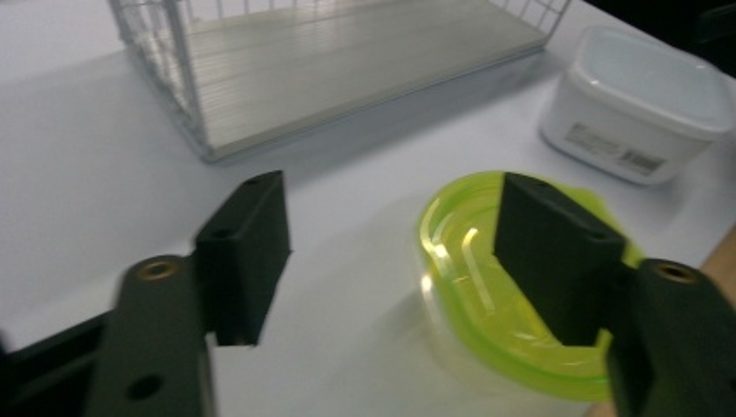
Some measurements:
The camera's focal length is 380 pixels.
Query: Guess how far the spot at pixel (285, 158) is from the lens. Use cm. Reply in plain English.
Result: The estimated depth of the spot at pixel (285, 158) from the camera is 25.7cm.
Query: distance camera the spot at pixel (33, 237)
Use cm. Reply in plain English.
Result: In camera coordinates, the spot at pixel (33, 237) has a depth of 19.3cm.
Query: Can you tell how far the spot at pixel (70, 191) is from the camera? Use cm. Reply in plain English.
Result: The depth of the spot at pixel (70, 191) is 21.3cm.
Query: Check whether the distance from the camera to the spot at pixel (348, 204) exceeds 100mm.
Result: Yes
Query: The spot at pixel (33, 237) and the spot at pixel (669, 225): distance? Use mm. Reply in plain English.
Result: Straight-line distance, the spot at pixel (33, 237) to the spot at pixel (669, 225): 409mm.
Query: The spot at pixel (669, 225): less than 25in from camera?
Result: Yes
